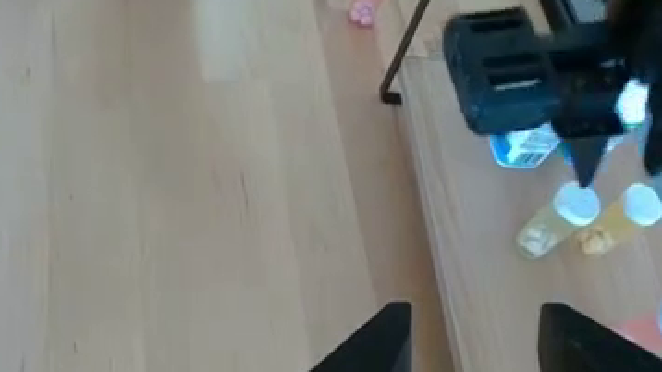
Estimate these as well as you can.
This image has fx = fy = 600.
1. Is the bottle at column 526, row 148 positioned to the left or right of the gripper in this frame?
To grasp the bottle at column 526, row 148, the jaws have to slide right.
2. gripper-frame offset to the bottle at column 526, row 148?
In gripper coordinates, the offset from the fingertips to the bottle at column 526, row 148 is 6.5 centimetres to the right, 3.2 centimetres down and 30.4 centimetres forward.
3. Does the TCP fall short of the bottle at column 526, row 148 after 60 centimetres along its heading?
nope
